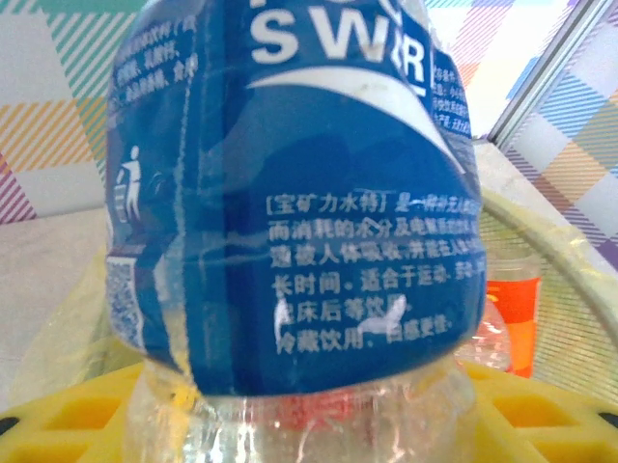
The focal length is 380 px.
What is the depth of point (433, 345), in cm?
6.1
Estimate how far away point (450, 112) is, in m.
0.069
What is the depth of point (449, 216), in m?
0.066
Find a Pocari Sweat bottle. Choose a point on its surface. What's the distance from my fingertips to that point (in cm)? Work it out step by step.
Where the fingertips would meet: pixel (306, 376), depth: about 9.3 cm
Pocari Sweat bottle: pixel (296, 256), depth: about 5.5 cm
Ahead = object depth - fingertip depth = 5.5 - 9.3 = -3.8 cm
Right of the fingertips: about -0.2 cm
Down from the fingertips: about -3.2 cm
Total distance = sqrt(ahead^2 + right^2 + down^2) = sqrt((-3.8)^2 + (-0.2)^2 + (-3.2)^2) = 5.0 cm
